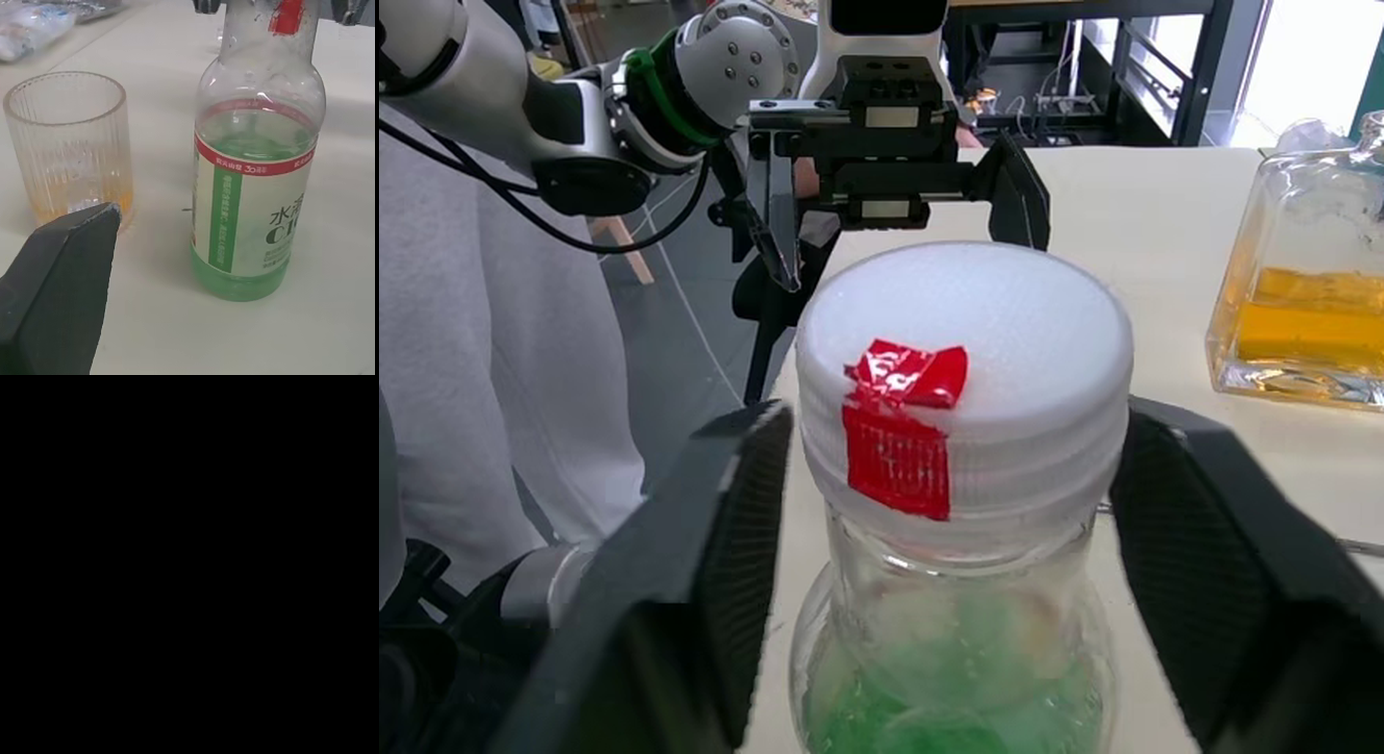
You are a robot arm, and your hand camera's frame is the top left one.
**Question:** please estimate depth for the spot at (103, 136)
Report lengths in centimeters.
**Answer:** 23cm.

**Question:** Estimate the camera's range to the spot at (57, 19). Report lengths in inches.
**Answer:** 20in.

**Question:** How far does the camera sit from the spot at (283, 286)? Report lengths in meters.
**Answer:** 0.25m.

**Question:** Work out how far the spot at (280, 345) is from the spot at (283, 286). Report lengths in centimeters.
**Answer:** 4cm.

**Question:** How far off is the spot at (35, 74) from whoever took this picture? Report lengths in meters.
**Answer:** 0.47m.

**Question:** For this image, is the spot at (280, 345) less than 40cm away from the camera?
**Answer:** Yes.

